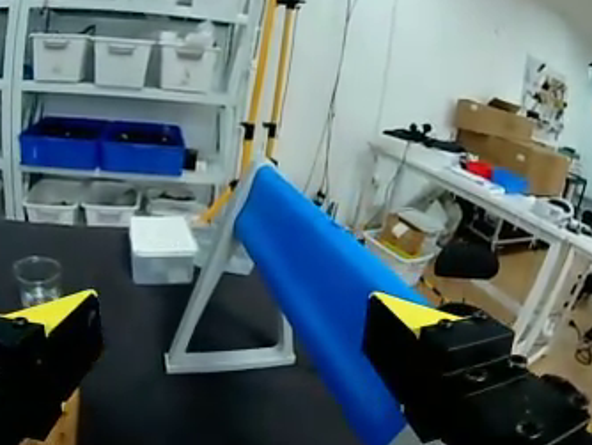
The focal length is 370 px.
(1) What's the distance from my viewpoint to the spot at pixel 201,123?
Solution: 89.2 inches
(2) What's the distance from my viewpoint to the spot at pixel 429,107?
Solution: 117.2 inches
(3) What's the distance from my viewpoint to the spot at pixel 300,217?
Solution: 10.3 inches
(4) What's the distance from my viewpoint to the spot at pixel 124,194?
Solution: 81.2 inches
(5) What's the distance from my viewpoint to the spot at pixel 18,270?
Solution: 15.1 inches
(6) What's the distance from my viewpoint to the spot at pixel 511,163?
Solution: 105.1 inches
